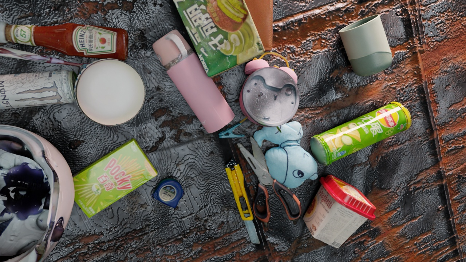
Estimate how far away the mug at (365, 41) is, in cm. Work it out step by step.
Edge pixels: (357, 20), (376, 73)
Actual size across the line of sight: about 11.9 cm
Apparent size = sqrt((376 - 357)^2 + (73 - 20)^2) = 56 px
Focal length: about 330 px
Distance = focal length * actual size / apparent size = 330 * 11.9 / 56 = 70.1 cm
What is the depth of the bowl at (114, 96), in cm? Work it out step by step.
Edge pixels: (75, 92), (145, 92)
Actual size across the line of sight: about 12.5 cm
Apparent size = 145 - 75 = 70 px
Distance = focal length * actual size / apparent size = 330 * 12.5 / 70 = 58.9 cm
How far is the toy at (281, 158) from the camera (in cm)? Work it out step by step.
Edge pixels: (266, 126), (293, 188)
Actual size across the line of sight: about 14.6 cm
Apparent size = sqrt((293 - 266)^2 + (188 - 126)^2) = 68 px
Distance = focal length * actual size / apparent size = 330 * 14.6 / 68 = 70.9 cm
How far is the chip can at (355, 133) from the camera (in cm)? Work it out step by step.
Edge pixels: (312, 154), (409, 111)
Actual size across the line of sight: about 23.4 cm
Apparent size = sqrt((409 - 312)^2 + (154 - 111)^2) = 106 px
Distance = focal length * actual size / apparent size = 330 * 23.4 / 106 = 72.8 cm
